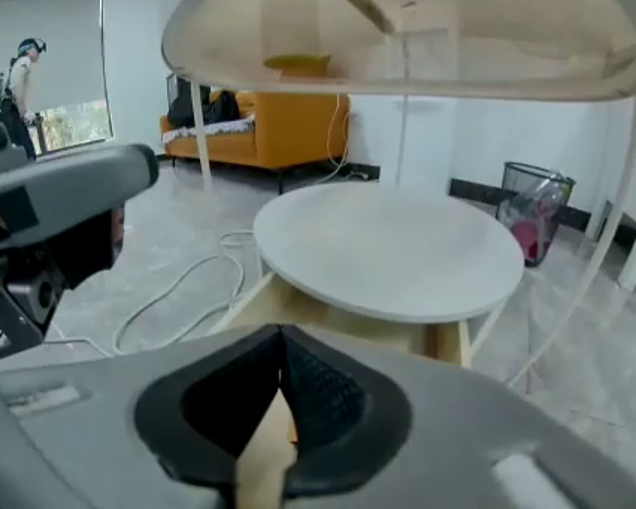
Between point column 196, row 109 and point column 184, row 129, the lens is nearest to point column 196, row 109.
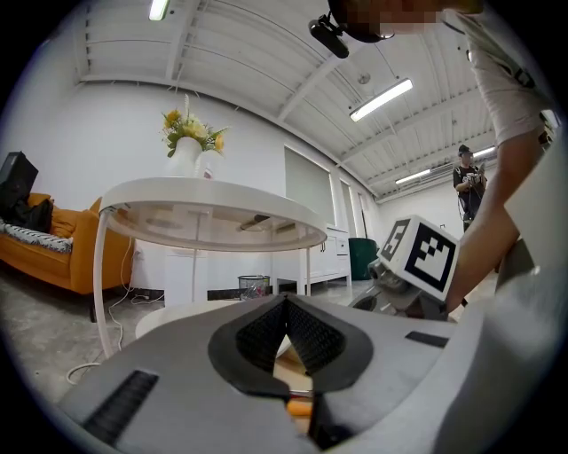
Between point column 193, row 178 and point column 312, row 189, the lens is nearest to point column 193, row 178.
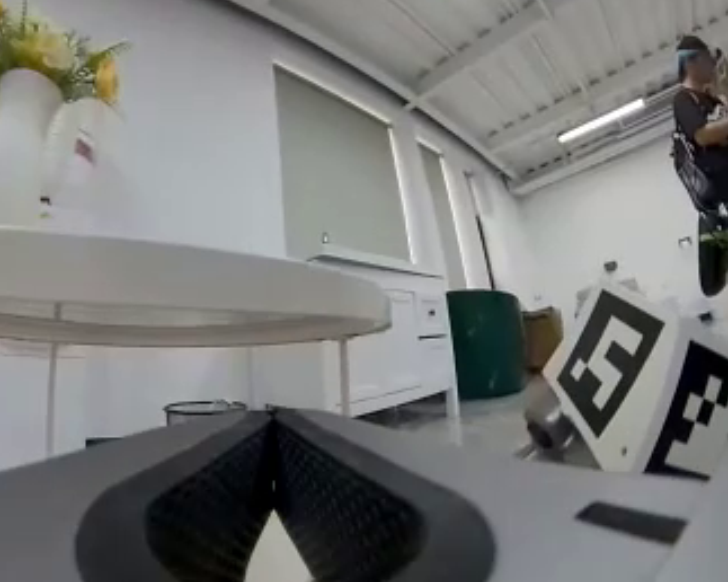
Between point column 526, row 468 and point column 291, row 418, the lens is nearest to point column 526, row 468.
